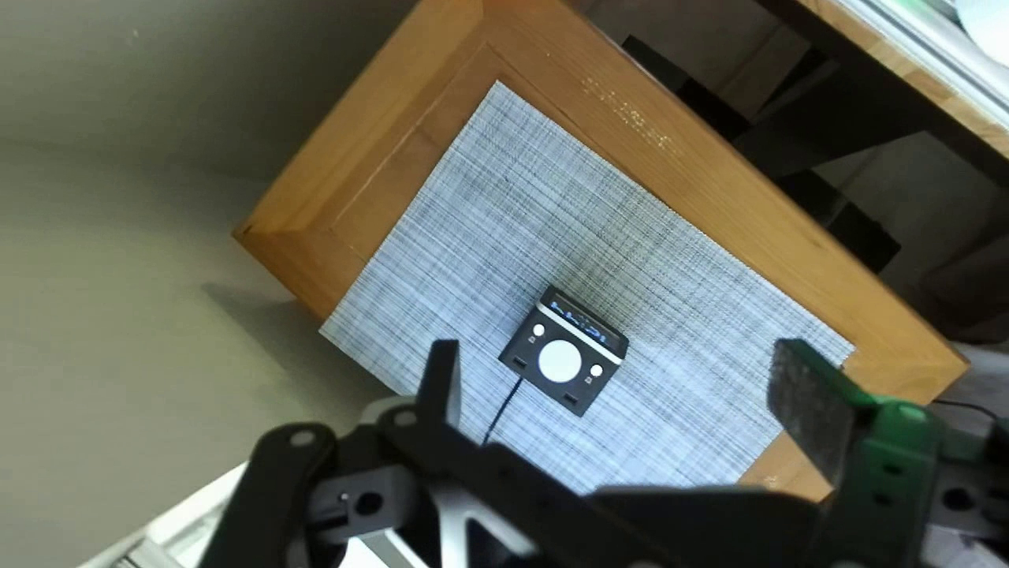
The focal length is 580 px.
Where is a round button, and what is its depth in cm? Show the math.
Location: (558, 356)
Endpoints: (538, 360), (581, 360)
Size in pixels = 581 - 538 = 43 px
Physical size ≈ 3.9 cm
Distance = focal length * physical size / size in pixels = 580 * 3.9 / 43 = 52.6 cm
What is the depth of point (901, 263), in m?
1.089
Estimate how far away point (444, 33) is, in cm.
59.8
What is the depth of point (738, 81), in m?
1.110
